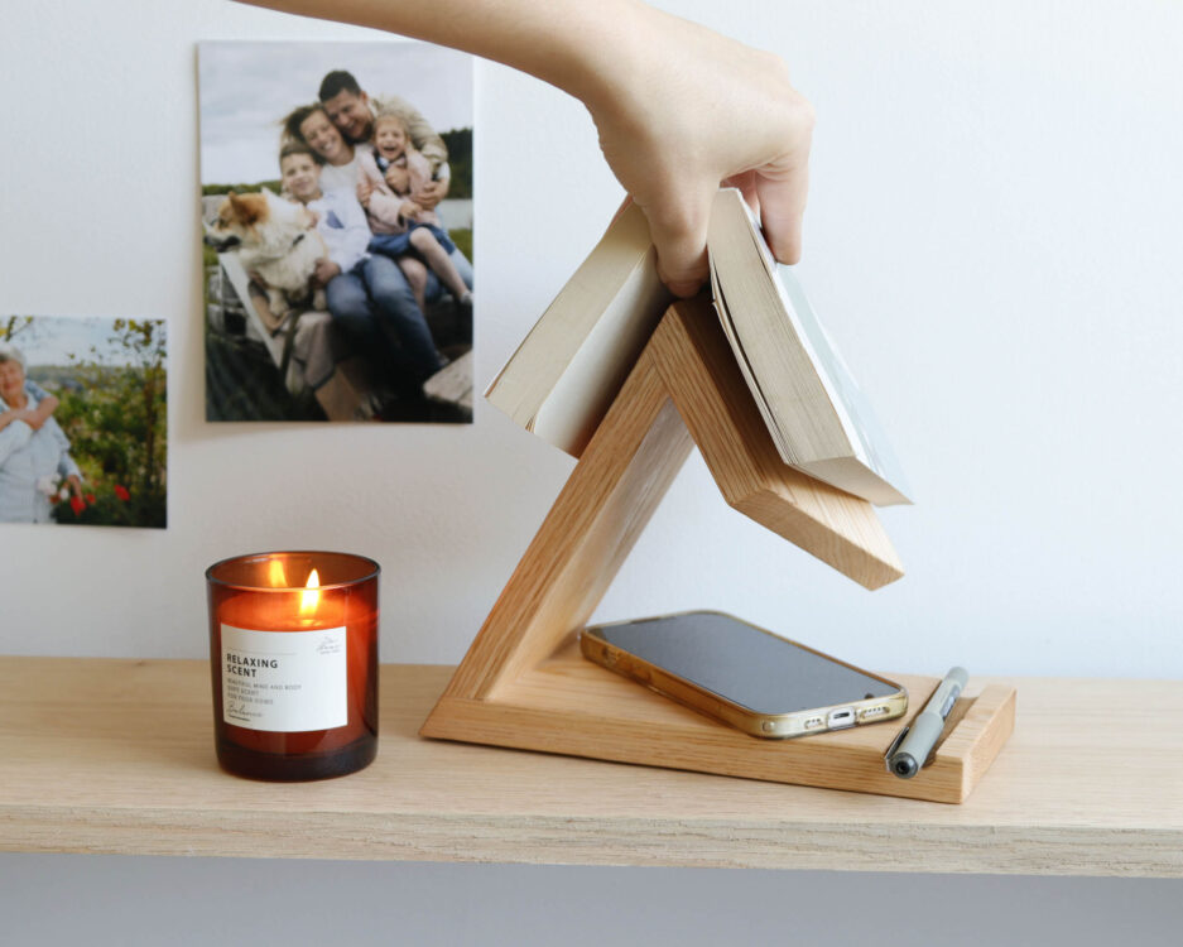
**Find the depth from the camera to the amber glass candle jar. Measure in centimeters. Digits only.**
76.6

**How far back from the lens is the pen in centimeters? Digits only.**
76.9

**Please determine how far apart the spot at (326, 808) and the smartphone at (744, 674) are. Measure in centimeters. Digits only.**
20.7

